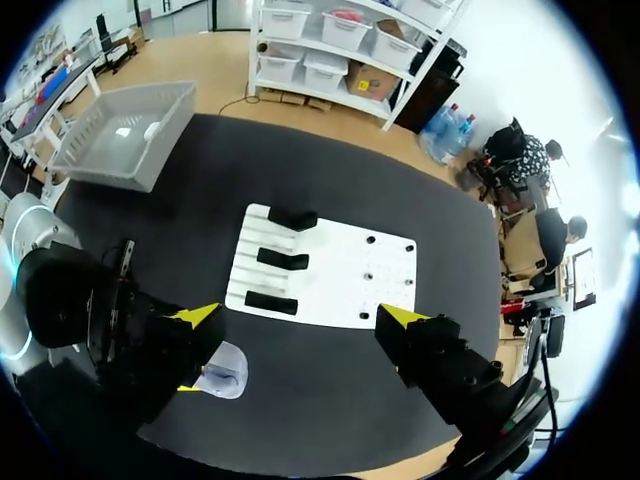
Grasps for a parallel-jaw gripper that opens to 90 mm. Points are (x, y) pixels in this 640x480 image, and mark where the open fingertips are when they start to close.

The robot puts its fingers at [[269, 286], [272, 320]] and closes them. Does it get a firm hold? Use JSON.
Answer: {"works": true}

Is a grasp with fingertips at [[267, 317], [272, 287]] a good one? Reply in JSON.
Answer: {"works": true}

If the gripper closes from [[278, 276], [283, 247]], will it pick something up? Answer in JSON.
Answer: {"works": true}

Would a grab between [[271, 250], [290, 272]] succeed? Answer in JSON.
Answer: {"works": false, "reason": "too_narrow"}

